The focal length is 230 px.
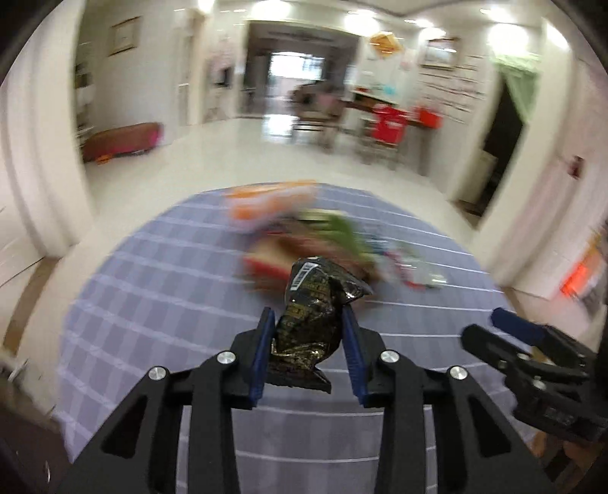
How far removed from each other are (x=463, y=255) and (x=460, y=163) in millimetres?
2491

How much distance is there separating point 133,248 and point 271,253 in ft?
0.560

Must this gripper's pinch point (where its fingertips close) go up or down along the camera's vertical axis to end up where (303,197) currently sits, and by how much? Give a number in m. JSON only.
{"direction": "up", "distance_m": 0.102}

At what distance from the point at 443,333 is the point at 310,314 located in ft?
0.538

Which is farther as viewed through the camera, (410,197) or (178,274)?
(410,197)

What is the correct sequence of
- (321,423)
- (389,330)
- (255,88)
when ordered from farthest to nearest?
(255,88) > (389,330) > (321,423)

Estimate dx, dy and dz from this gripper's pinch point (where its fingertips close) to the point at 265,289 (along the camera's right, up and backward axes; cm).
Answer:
(-3.8, 0.1, -8.3)

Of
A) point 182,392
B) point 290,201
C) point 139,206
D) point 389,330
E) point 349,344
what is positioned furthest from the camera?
point 139,206

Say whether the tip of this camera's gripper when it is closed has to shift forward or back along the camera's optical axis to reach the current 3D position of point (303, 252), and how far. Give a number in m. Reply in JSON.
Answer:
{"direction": "forward", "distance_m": 0.074}

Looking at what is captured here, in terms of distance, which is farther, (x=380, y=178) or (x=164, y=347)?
(x=380, y=178)

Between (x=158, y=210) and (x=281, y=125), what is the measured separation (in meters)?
2.765

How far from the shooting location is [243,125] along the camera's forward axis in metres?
3.170

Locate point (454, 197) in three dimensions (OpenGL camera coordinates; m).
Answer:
(1.764, 0.667, -2.309)

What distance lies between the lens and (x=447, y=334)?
0.191 m

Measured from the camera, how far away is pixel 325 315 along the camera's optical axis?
0.111m

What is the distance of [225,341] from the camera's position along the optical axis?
6.74 inches

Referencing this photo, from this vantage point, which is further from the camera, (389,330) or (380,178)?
(380,178)

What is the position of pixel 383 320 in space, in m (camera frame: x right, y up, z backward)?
(0.071, -0.062, -0.201)

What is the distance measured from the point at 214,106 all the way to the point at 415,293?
419.6 centimetres

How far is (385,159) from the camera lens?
114.38 inches

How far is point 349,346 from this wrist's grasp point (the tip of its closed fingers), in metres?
0.041

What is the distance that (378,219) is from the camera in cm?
34.0

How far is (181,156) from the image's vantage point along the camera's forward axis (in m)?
2.056

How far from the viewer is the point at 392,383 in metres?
0.069

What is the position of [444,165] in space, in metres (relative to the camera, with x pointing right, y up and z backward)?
(1.682, 1.059, -2.326)

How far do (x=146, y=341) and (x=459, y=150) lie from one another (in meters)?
2.926

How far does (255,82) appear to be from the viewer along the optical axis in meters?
3.779
